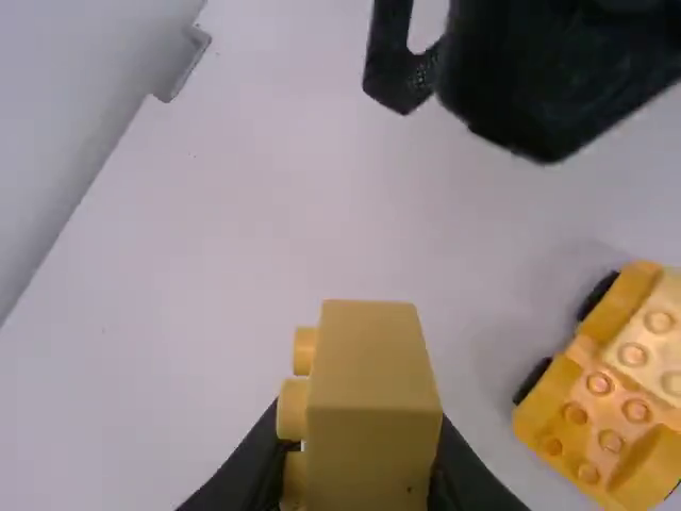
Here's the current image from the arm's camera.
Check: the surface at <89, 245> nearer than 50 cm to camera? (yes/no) yes
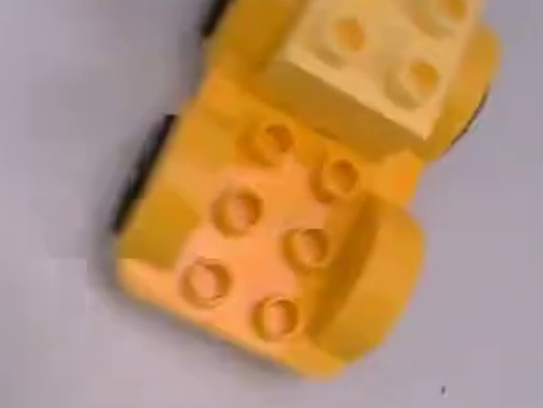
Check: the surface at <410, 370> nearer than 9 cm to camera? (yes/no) no
